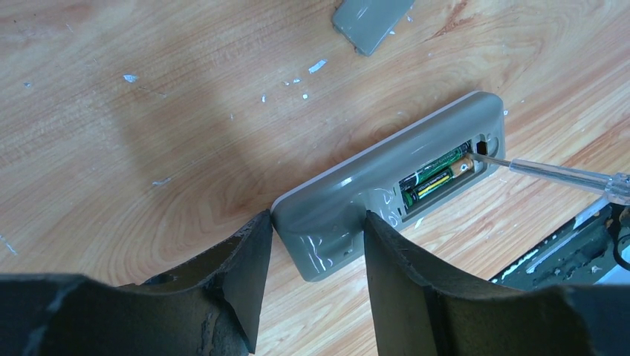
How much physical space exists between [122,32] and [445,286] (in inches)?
4.81

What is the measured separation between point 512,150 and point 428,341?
18.5cm

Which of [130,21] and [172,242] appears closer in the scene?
[130,21]

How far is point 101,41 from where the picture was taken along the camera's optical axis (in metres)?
0.103

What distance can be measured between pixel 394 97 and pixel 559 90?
0.423 feet

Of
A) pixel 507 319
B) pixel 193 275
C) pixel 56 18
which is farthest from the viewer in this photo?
pixel 56 18

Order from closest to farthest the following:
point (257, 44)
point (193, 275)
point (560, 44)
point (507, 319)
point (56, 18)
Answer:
point (507, 319) < point (193, 275) < point (56, 18) < point (257, 44) < point (560, 44)

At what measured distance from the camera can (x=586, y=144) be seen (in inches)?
9.52

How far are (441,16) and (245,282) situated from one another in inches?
5.70

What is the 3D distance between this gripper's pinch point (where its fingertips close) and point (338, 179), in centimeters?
2.1

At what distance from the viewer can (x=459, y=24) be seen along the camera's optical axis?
15.5cm

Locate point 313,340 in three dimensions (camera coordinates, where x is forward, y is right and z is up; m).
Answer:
(0.199, -0.005, -0.099)

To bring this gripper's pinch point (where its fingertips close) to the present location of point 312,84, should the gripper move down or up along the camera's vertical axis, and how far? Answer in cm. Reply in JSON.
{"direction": "up", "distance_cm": 5.9}

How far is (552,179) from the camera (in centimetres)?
13.9

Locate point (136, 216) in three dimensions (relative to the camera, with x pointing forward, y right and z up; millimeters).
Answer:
(128, -74, -14)

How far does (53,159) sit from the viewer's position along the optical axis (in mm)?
110

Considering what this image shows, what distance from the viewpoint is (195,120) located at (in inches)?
4.86

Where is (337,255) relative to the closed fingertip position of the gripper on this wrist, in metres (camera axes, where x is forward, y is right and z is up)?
(0.004, 0.009, -0.018)

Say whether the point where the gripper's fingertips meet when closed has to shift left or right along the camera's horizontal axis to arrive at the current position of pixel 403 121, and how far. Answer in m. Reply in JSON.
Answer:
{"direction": "right", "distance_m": 0.044}

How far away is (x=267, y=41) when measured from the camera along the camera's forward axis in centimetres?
12.3

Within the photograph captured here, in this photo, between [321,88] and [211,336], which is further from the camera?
[321,88]

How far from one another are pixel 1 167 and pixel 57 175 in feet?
0.048

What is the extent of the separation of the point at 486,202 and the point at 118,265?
21.5 centimetres

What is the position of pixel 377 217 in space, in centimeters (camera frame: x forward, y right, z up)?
(13.3, 2.4, -1.5)

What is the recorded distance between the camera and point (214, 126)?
5.01 inches

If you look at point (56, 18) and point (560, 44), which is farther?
point (560, 44)

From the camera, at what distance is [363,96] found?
0.489 ft
